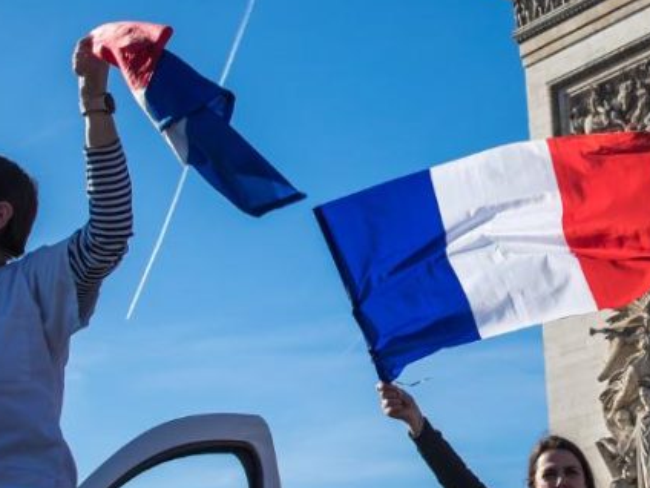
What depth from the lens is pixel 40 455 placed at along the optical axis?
2.43 m

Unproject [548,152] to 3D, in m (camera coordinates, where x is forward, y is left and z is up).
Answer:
(5.48, -0.96, 0.39)

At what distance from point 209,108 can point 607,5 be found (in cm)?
1493

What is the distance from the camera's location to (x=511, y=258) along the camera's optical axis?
5432 millimetres

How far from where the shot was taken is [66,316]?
257 cm

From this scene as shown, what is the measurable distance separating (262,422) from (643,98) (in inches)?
599

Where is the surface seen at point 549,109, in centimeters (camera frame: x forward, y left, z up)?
(1790, -317, 189)

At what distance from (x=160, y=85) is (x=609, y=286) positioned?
2477mm

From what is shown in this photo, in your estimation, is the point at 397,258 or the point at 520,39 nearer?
the point at 397,258

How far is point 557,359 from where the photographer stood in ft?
53.9

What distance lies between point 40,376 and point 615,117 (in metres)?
15.4

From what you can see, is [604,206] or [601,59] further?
[601,59]

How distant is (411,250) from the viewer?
536cm

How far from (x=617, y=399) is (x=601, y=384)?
0.45 m

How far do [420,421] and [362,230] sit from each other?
57.5 inches

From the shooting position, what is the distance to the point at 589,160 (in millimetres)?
5445

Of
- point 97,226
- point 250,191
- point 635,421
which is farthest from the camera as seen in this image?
point 635,421

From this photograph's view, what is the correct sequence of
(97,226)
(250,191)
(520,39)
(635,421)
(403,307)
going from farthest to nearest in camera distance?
(520,39) → (635,421) → (403,307) → (250,191) → (97,226)

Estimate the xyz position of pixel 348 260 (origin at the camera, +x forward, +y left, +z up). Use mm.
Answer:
(5287, -100, -68)

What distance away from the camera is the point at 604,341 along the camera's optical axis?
1589 centimetres

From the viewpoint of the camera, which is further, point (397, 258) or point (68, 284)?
point (397, 258)

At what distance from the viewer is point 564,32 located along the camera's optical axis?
18.1 metres

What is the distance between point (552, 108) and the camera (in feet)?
58.7
